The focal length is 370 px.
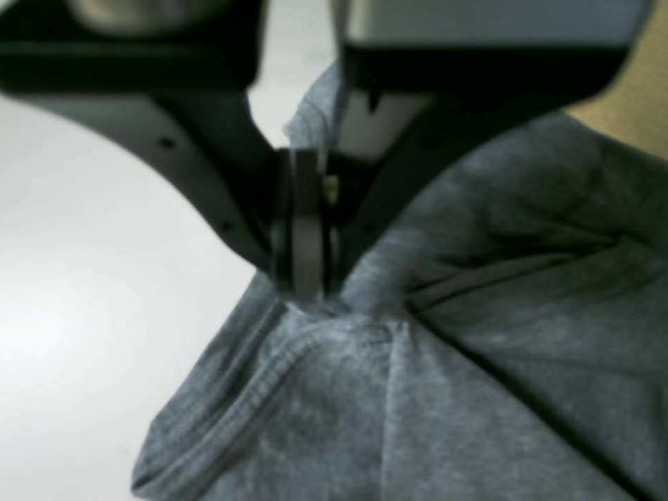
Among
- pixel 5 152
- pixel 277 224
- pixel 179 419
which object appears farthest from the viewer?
pixel 5 152

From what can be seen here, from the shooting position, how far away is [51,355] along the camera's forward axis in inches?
6.44

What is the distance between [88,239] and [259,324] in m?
0.100

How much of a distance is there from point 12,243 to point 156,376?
100 mm

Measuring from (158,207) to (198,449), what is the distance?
0.119 metres

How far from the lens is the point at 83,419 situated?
0.158 metres

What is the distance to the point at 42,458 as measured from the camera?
15.1cm

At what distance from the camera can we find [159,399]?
0.164 m

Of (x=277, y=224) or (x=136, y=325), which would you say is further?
(x=136, y=325)

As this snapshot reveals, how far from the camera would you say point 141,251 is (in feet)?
0.603

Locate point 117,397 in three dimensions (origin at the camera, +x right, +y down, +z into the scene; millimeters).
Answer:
(-97, 66, 162)

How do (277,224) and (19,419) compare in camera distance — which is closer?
(277,224)

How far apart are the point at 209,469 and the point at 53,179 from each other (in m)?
0.165

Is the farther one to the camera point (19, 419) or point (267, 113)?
point (267, 113)

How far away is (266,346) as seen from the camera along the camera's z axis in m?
0.167

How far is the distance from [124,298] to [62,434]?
0.205 ft

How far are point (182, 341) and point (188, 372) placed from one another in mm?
17

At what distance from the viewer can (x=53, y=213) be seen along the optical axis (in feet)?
0.602

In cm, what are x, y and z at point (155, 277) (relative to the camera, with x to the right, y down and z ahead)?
(-8.9, 1.3, 18.1)

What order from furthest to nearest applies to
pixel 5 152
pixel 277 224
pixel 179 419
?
pixel 5 152
pixel 179 419
pixel 277 224

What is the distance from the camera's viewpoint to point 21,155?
19.1 centimetres

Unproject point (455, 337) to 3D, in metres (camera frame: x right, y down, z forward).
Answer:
(0.055, 0.039, 0.177)

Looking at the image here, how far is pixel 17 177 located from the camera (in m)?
0.187
